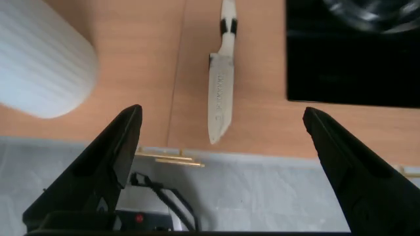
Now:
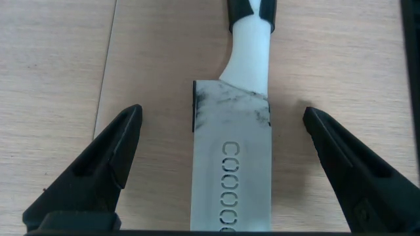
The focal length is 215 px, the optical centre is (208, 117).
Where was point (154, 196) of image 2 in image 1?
[195, 93]
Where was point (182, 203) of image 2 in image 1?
[204, 95]
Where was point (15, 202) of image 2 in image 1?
[148, 95]
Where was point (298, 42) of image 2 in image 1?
[248, 41]
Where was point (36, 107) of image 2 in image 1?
[151, 65]
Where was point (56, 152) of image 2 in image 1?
[160, 80]
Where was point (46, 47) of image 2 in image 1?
[153, 44]
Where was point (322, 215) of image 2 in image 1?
[254, 100]
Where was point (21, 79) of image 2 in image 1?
[145, 56]
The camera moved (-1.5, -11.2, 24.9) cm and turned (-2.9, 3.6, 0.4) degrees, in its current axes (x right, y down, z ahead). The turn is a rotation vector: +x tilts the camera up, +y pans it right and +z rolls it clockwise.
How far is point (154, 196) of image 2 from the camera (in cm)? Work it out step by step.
Same point in image 1: (195, 93)
Lens distortion: small
Without the rotation = (195, 93) rotated by (2.9, -3.6, -0.4) degrees = (181, 82)
Parallax in y = 82 - 196 = -114 px
Pixels from centre = 82 - 117 = -35 px
Depth = (focal length * move down - pixels from centre * move ahead) / parallax = (215 * (-11.2) - (-35) * 24.9) / (-114) = (-2408 - (-871.5)) / (-114) = -1536.5 / (-114) = 13.5 cm
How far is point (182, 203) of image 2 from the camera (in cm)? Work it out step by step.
Same point in image 1: (204, 95)
Lens distortion: small
Without the rotation = (204, 95) rotated by (2.9, -3.6, -0.4) degrees = (190, 84)
Parallax in y = 84 - 203 = -119 px
Pixels from centre = 84 - 117 = -33 px
Depth = (focal length * move down - pixels from centre * move ahead) / parallax = (215 * (-11.2) - (-33) * 24.9) / (-119) = (-2408 - (-821.7)) / (-119) = -1586.3 / (-119) = 13.3 cm
